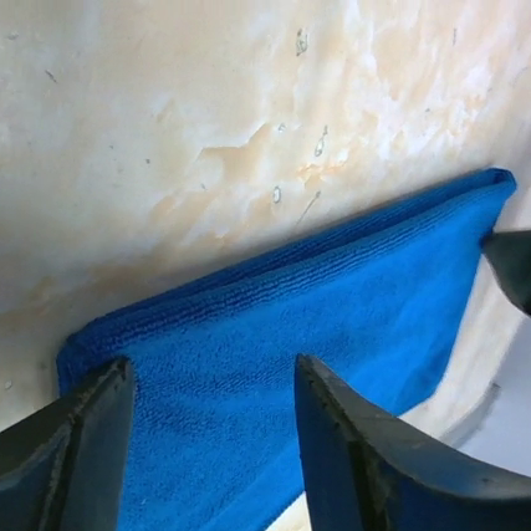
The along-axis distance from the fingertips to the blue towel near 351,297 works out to 6.4cm.
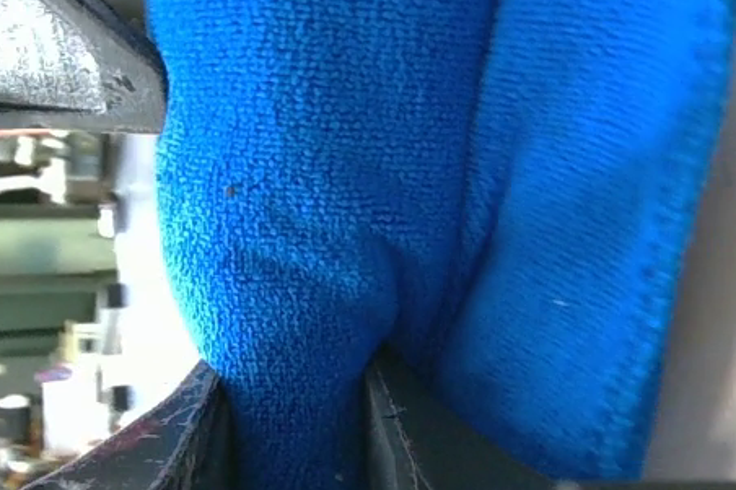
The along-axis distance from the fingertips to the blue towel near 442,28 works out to 1.3cm.
